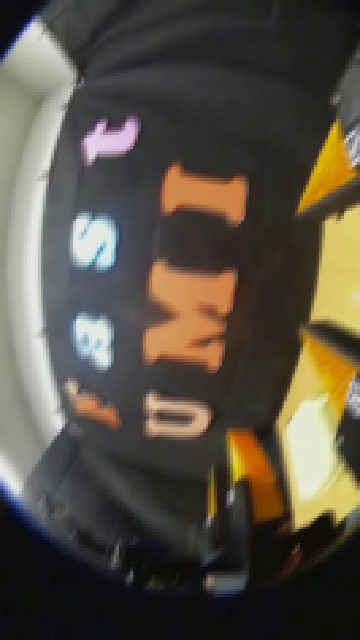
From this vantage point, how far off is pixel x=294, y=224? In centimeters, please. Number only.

57.6

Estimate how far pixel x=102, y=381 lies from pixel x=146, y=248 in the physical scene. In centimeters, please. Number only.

59.6

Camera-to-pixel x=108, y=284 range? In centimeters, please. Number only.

71.6

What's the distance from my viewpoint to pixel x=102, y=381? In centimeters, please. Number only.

87.5

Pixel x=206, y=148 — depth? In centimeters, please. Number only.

52.3

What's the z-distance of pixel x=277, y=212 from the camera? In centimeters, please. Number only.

56.7

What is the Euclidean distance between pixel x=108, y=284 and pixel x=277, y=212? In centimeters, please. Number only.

67.3

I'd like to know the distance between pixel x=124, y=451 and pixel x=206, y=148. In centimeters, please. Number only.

144.5

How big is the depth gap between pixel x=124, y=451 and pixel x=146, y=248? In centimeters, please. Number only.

39.6

